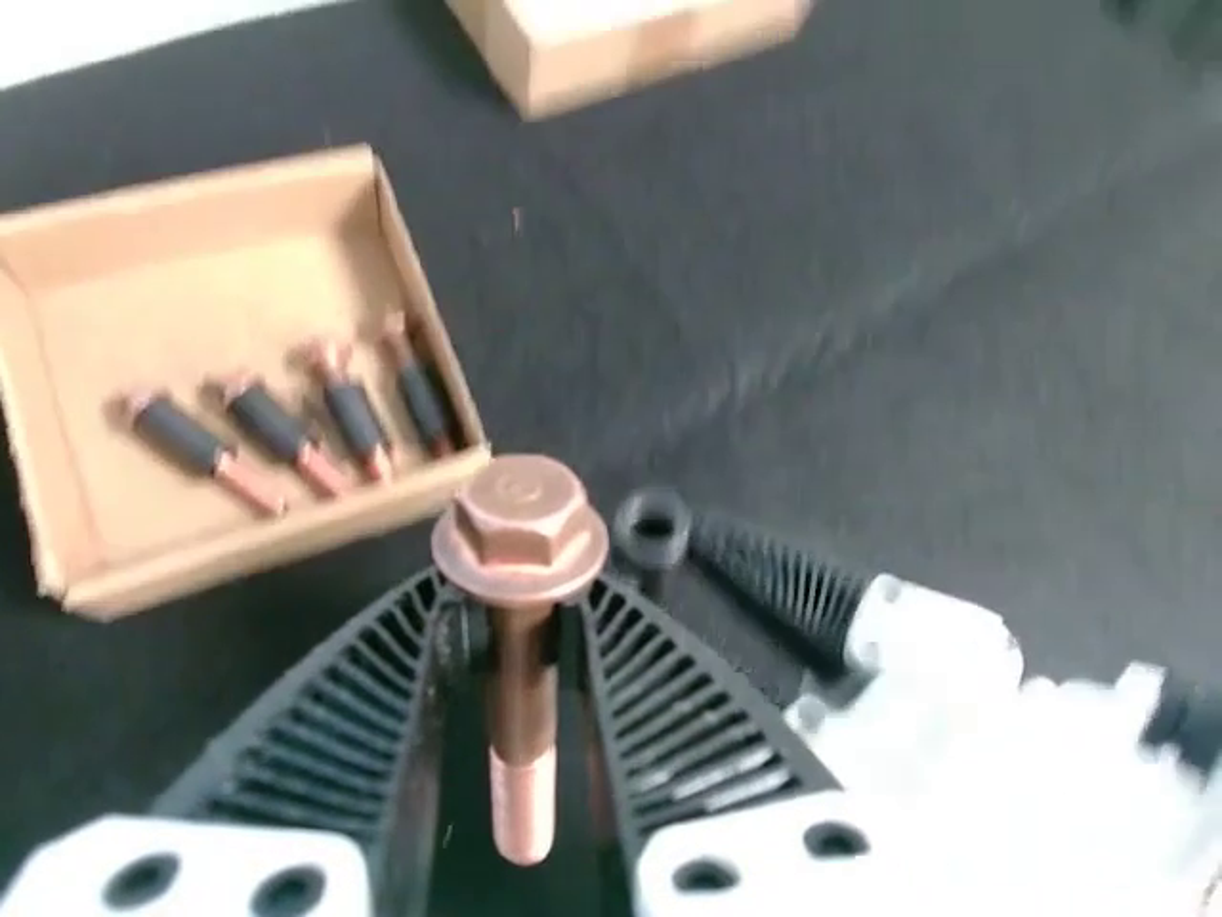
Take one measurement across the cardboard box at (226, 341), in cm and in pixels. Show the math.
Physical span ≈ 15.9 cm
Edges: (191, 176), (274, 565)
Span in pixels = √((274 − 191)² + (565 − 176)²) = 398 px
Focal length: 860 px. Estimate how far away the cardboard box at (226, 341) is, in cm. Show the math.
Distance = focal length × physical span / span in pixels = 860 × 15.9 / 398 = 34.4 cm
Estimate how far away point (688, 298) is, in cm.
41.4
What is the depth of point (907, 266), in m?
0.44
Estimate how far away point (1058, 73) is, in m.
0.51
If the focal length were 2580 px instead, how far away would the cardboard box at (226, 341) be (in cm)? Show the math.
Distance = focal length × physical span / span in pixels = 2580 × 15.9 / 398 = 103.1 cm
